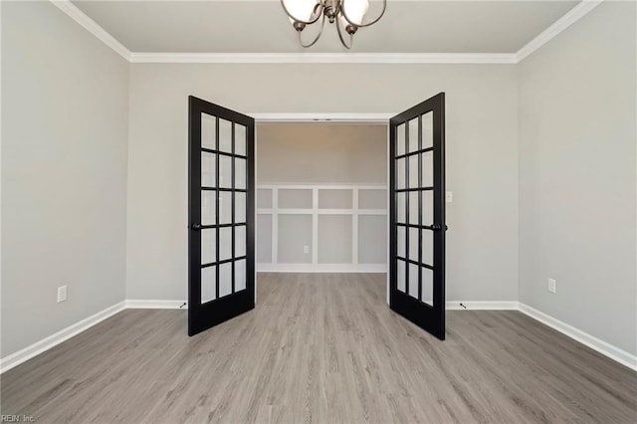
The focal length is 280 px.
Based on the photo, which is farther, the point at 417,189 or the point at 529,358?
the point at 417,189

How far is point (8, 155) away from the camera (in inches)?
72.4

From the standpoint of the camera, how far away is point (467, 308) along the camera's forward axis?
9.78 feet

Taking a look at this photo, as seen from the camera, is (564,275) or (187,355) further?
(564,275)

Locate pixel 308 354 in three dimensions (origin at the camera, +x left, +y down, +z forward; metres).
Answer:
(0.08, 1.06, 2.05)

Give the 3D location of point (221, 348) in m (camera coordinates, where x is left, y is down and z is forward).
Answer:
(0.75, 1.06, 2.14)

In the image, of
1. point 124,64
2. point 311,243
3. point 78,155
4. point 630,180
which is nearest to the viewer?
point 630,180

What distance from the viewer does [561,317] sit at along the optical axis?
2455mm

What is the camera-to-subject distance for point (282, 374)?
181 cm

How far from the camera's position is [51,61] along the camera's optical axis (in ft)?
6.98

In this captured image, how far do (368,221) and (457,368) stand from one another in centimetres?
298

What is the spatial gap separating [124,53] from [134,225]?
1.82m

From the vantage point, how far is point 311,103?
302cm

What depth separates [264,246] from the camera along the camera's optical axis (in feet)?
15.5

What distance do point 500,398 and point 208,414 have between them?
1637mm

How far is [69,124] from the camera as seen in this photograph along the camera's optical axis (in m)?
2.29

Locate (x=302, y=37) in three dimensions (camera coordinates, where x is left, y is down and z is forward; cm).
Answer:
(16, -166, 262)

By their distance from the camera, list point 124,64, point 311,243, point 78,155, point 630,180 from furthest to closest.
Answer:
point 311,243
point 124,64
point 78,155
point 630,180

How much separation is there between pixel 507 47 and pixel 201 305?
12.9ft

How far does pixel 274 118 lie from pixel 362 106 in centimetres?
98

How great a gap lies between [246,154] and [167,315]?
183 centimetres

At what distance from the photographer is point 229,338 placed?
7.55ft

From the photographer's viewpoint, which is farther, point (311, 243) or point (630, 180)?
point (311, 243)
